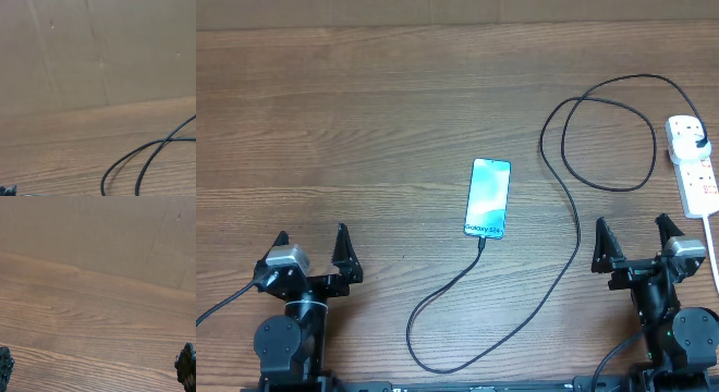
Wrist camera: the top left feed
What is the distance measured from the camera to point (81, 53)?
24.99 inches

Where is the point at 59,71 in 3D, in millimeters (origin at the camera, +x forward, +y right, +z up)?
(670, -98, 68)

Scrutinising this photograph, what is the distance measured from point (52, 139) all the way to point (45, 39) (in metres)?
0.257

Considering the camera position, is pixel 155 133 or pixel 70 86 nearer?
pixel 155 133

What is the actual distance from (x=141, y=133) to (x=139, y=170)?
11.3 cm

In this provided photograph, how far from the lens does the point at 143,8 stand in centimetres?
55.3

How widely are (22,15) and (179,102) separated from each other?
1.447 ft

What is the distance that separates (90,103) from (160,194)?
387 millimetres

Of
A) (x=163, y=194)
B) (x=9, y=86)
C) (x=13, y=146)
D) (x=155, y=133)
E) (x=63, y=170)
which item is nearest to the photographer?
(x=163, y=194)

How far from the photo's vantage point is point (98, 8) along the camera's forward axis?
1.910 feet

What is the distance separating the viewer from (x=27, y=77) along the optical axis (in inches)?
27.54

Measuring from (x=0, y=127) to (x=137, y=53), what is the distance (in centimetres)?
41.8

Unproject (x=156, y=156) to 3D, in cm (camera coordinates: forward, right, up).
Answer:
(40.8, 10.1, -10.1)

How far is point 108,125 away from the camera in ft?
1.822

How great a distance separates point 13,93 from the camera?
732mm

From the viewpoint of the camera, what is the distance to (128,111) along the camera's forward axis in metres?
0.602

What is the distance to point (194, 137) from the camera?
43.3cm

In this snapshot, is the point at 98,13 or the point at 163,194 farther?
the point at 98,13

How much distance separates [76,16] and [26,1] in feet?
0.407

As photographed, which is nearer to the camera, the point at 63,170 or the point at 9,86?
the point at 63,170

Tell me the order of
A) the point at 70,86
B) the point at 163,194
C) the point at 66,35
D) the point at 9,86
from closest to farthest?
1. the point at 163,194
2. the point at 66,35
3. the point at 70,86
4. the point at 9,86

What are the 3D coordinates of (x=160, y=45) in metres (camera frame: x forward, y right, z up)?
(0.573, 0.151, 0.126)

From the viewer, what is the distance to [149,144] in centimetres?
44.3
